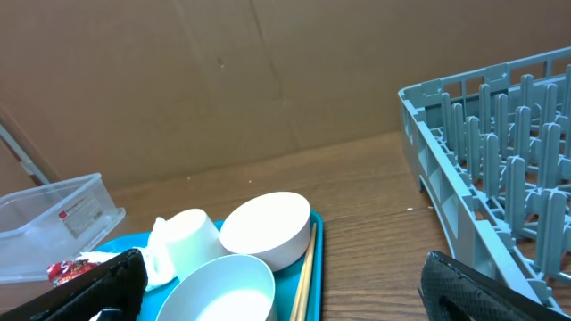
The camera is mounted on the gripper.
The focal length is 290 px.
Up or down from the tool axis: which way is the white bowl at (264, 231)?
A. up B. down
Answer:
B
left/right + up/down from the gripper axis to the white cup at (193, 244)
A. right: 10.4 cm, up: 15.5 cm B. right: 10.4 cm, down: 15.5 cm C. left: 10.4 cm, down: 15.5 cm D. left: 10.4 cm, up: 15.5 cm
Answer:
C
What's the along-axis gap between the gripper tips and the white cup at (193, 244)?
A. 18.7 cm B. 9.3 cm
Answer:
A
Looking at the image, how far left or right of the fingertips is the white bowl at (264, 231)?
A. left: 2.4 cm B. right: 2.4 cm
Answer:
A
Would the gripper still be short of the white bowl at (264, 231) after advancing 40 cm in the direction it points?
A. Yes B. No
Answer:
B
